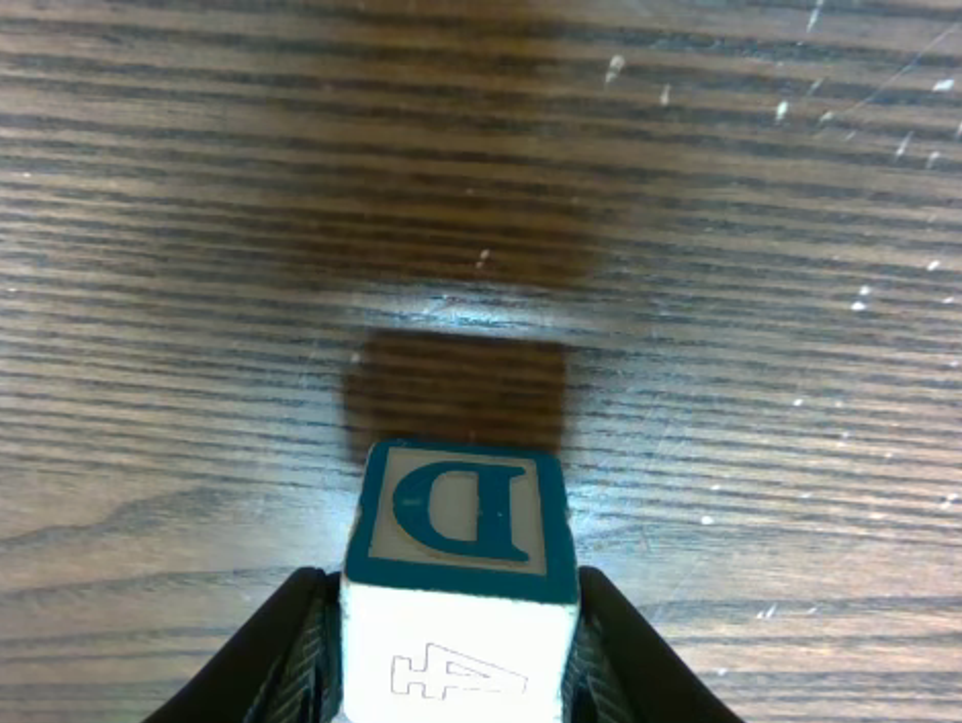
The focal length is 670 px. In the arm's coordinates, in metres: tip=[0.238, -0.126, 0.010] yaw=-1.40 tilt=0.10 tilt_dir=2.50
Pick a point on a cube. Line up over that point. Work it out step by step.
Cube: at (459, 590)
Going straight down, the gripper lands at: (426, 605)
Error right in the picture ~ 0.005 m
Error up in the picture ~ 0.014 m
Picture right, in the arm's axes = (cos(yaw), sin(yaw)) = (cos(-1.40), sin(-1.40)) = (0.170, -0.985)
Picture up, in the arm's axes = (-sin(yaw), cos(yaw)) = (0.985, 0.170)
Move = error right * picture right + error up * picture up = 0.005 * (0.170, -0.985) + 0.014 * (0.985, 0.170) = (0.015, -0.003) m
Goal = tip + move = (0.238, -0.126) + (0.015, -0.003) = (0.253, -0.129) m
Length of the move = sqrt(0.015**2 + (-0.003)**2) = 0.015 m
Lined up to begin with (within 0.02 m)? 0.015 < 0.02, so yes
